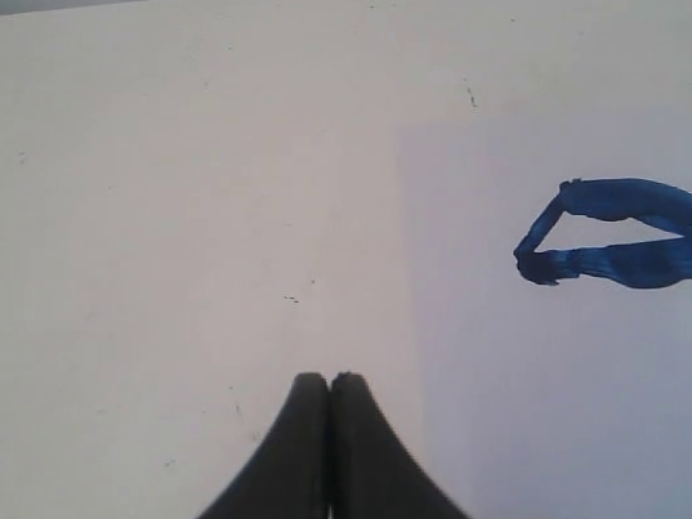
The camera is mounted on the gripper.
- Please give distance of the point at 666,219 from the point at 616,233.
[A] 3.1 cm [B] 6.3 cm
- A
- Where along the depth axis is the point at 590,354, counting from the camera?
[A] 50.7 cm [B] 29.5 cm
- B
- I'd like the distance from the camera to the point at 616,233.
[A] 22.7 cm [B] 14.5 cm [C] 35.4 cm
- C
- At what distance from the camera does the point at 25,313 appear?
[A] 16.9 cm [B] 33.8 cm
- B
- The point at 666,219 — depth?
[A] 23.0 cm [B] 36.0 cm [C] 56.2 cm
- B
